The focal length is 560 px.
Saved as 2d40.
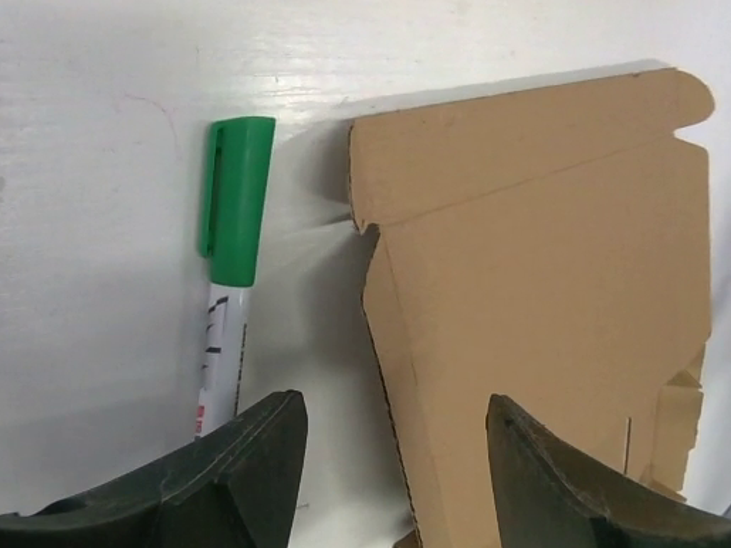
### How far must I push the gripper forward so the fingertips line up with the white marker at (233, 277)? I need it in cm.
1.6 cm.

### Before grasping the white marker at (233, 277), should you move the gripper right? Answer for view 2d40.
Nope.

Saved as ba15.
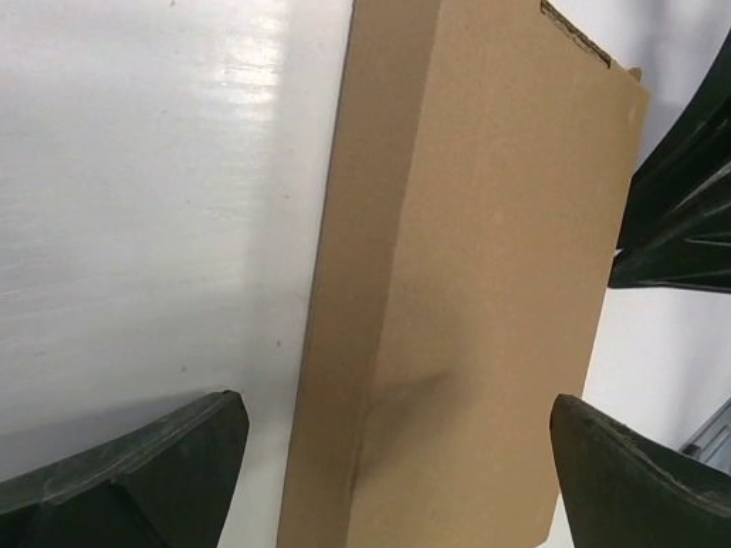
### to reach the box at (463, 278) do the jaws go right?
Yep.

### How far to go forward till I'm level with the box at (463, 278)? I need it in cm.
3.5 cm.

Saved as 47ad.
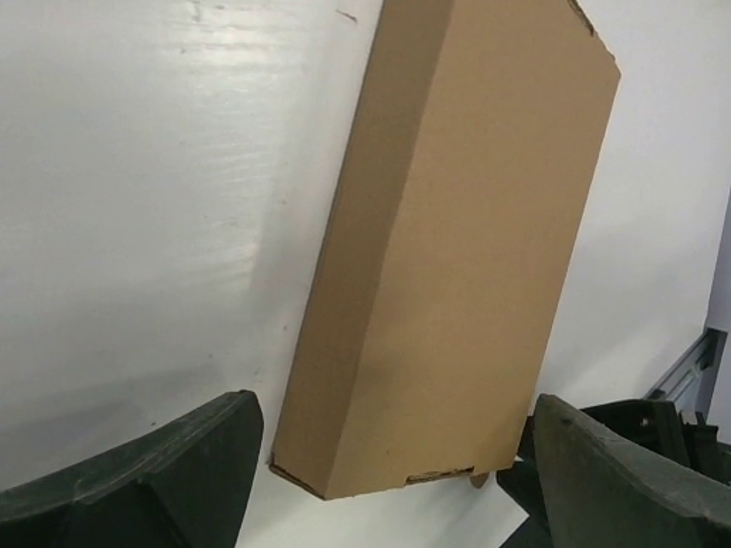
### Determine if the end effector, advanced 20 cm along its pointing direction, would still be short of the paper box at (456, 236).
Nope.

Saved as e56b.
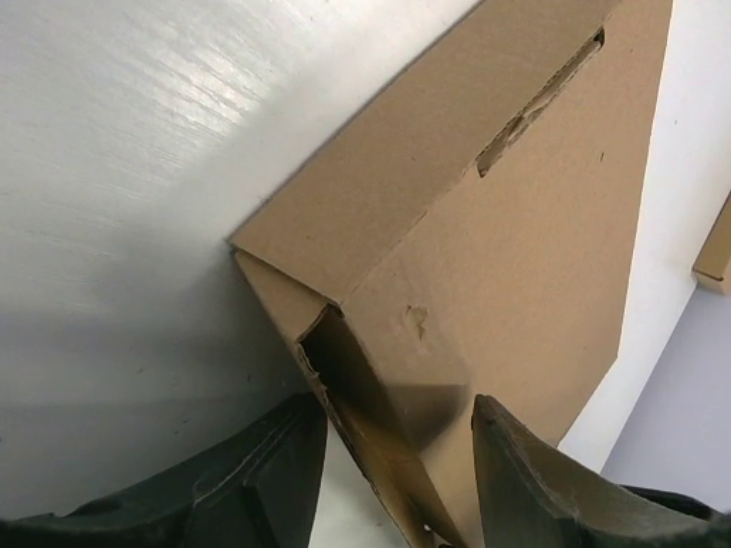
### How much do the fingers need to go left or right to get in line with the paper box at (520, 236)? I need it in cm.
Right 3.0 cm.

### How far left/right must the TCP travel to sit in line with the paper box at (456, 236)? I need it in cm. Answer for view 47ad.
Right 1.9 cm.

